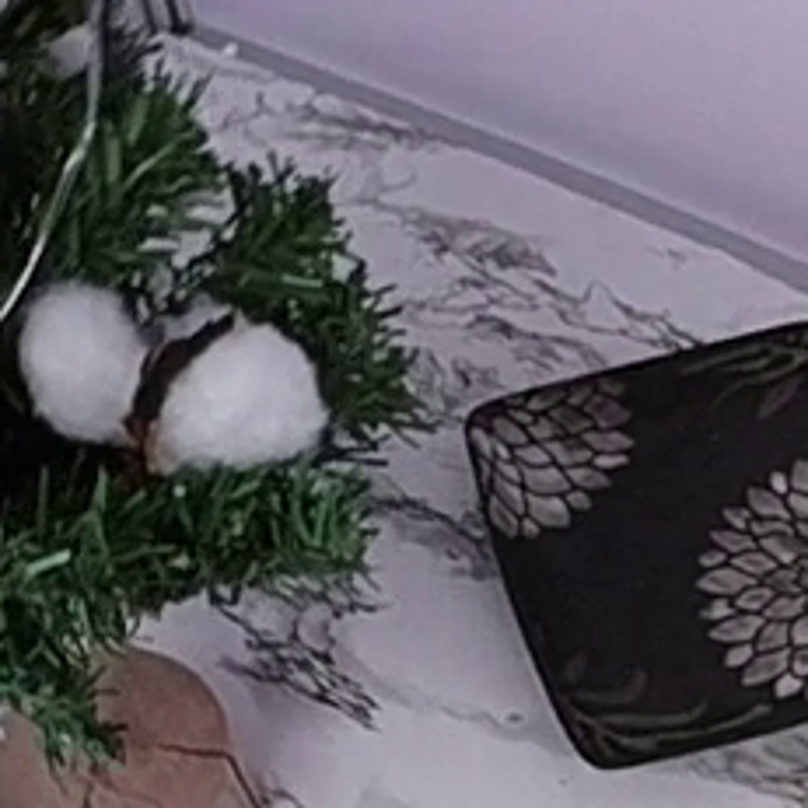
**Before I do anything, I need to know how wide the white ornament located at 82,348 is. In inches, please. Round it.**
Around 1 in across.

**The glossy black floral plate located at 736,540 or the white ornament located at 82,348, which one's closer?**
The nearer one is the white ornament.

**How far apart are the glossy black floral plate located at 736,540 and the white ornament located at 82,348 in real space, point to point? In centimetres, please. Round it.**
Roughly 32 cm in a straight line.

